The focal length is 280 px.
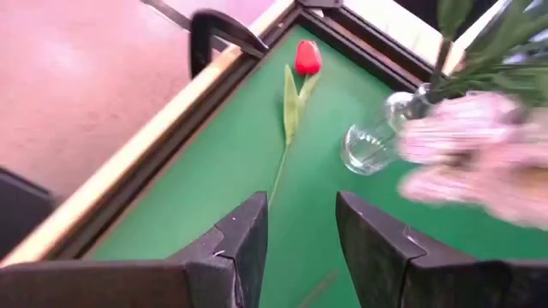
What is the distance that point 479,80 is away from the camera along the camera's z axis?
0.603 ft

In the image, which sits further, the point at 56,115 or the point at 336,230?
the point at 56,115

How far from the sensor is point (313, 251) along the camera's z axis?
29.5 cm

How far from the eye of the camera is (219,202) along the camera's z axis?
0.953 feet

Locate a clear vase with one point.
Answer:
[372, 140]

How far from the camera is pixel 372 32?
42.0cm

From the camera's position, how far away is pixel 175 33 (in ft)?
4.430

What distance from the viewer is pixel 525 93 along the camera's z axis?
16.3 cm

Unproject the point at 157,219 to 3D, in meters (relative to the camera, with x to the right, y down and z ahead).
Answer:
(-0.116, 0.061, 0.270)

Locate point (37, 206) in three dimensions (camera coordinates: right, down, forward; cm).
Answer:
(-72.4, 15.1, 82.8)

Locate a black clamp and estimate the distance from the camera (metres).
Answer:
[214, 34], 0.344 metres

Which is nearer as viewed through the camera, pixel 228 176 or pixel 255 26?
pixel 228 176

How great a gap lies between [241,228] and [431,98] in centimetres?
22.2

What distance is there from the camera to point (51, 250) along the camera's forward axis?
228 mm

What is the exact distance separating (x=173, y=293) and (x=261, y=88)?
13.19 inches

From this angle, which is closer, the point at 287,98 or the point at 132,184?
the point at 132,184

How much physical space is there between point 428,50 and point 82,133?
3.871 ft

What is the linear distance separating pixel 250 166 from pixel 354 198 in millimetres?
223

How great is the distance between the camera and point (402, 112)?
0.860 ft
